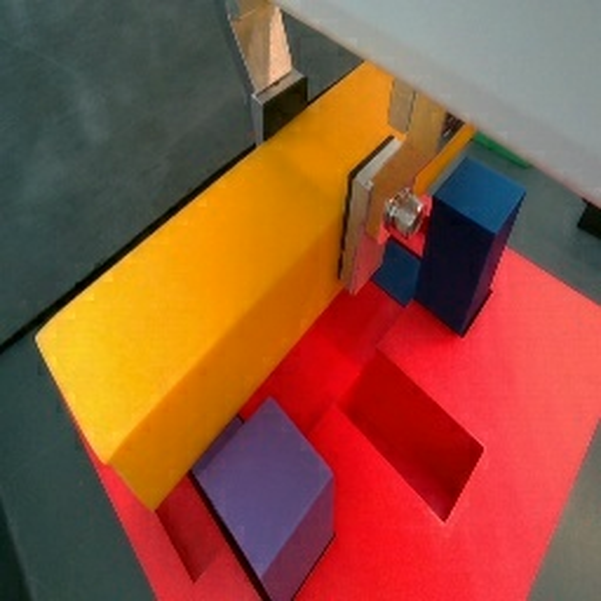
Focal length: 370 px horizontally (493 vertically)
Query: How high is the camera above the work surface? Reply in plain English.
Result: The camera is 21.8 cm above the work surface.
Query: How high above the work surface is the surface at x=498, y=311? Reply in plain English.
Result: The surface at x=498, y=311 is 5.4 cm above the work surface.
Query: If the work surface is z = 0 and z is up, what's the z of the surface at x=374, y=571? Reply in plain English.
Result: Measured up from the work surface, the surface at x=374, y=571 is at 5.3 cm.
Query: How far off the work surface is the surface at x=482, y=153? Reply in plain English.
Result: Relative to the work surface, the height of the surface at x=482, y=153 is 0.0 cm.
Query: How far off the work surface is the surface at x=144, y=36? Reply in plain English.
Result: Measured up from the work surface, the surface at x=144, y=36 is at 9.1 cm.
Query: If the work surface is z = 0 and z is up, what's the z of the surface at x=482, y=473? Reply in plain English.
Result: Measured up from the work surface, the surface at x=482, y=473 is at 5.3 cm.
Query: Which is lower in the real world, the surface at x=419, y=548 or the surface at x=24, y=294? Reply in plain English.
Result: The one that's lower is the surface at x=24, y=294.
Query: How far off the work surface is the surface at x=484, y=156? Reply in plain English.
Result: The surface at x=484, y=156 is 0.0 cm above the work surface.
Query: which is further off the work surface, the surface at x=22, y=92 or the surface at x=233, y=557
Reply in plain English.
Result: The one that's higher is the surface at x=22, y=92.
